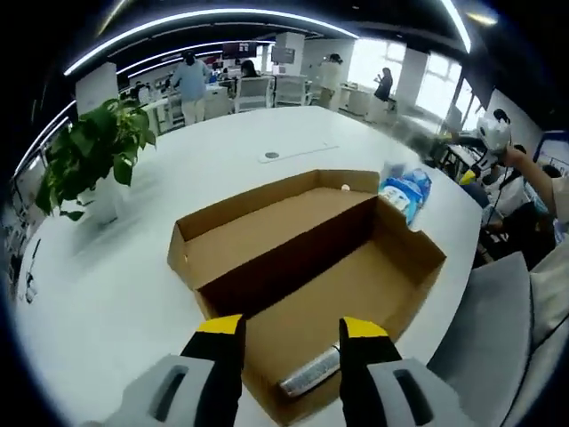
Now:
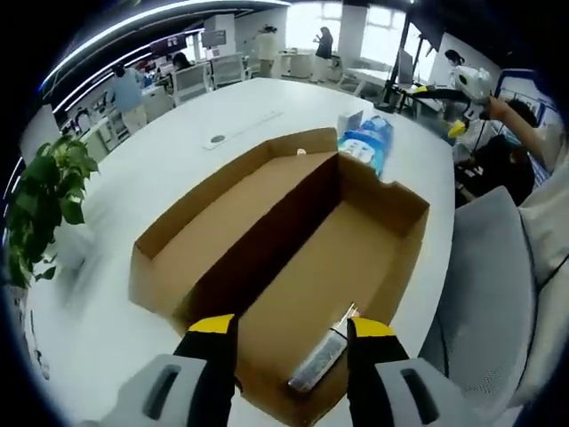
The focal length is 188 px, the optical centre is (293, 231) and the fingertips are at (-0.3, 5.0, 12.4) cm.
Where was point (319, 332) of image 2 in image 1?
[322, 347]
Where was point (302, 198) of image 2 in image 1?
[337, 228]
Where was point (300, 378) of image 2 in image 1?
[292, 383]
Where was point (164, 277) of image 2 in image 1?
[196, 259]
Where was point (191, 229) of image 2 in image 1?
[230, 227]
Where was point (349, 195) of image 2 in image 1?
[381, 238]
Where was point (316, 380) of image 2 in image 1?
[308, 387]
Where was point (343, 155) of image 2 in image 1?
[382, 199]
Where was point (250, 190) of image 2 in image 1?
[293, 209]
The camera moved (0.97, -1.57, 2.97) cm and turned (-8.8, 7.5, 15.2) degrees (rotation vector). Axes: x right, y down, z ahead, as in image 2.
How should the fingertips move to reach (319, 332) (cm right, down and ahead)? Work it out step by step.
Match in image 1: (322, 347)
Lens distortion: too large to triangulate
Estimated depth ≈ 20.2 cm
Right of the camera ≈ 3.2 cm
Down from the camera ≈ 12.2 cm
Offset = (right, down, depth) - fingertips = (3.2, 12.2, 20.2) - (-0.3, 5.0, 12.4) = (3.5, 7.2, 7.8) cm
Would the fingertips close on that exact spot? no
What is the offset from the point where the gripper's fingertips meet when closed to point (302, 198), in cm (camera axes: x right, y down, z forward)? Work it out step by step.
Match in image 1: (337, 228)
Lens distortion: small
Corrected for the turn = (337, 228) rotated by (8.8, -7.5, -15.2) degrees = (306, 191)
Disparity in y = 191 - 198 = -7 px, too small to triangulate
Estimated depth ≈ 23.0 cm
Right of the camera = (x - centre x) * depth / focal length = (302 - 293) * 23.0 / 188 = 1.1 cm
Down from the camera = (y - centre y) * depth / focal length = (198 - 231) * 23.0 / 188 = -4.0 cm
Offset = (right, down, depth) - fingertips = (1.1, -4.0, 23.0) - (-0.3, 5.0, 12.4) = (1.4, -9.0, 10.6) cm
Would the fingertips close on that exact spot? no
